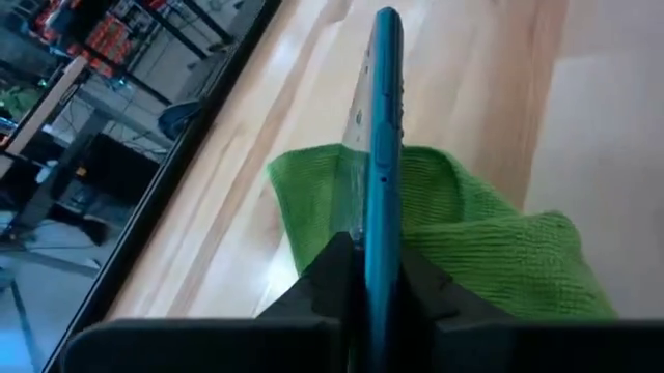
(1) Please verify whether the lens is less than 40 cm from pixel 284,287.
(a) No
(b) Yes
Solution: (b)
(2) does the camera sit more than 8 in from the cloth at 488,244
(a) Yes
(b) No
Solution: (b)
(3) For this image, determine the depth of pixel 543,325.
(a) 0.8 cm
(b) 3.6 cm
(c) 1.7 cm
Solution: (b)
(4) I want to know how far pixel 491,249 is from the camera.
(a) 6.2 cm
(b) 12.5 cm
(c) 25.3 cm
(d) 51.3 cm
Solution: (b)
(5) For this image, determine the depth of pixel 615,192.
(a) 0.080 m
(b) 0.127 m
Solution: (b)
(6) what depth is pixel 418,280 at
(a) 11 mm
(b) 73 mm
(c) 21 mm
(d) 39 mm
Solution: (b)
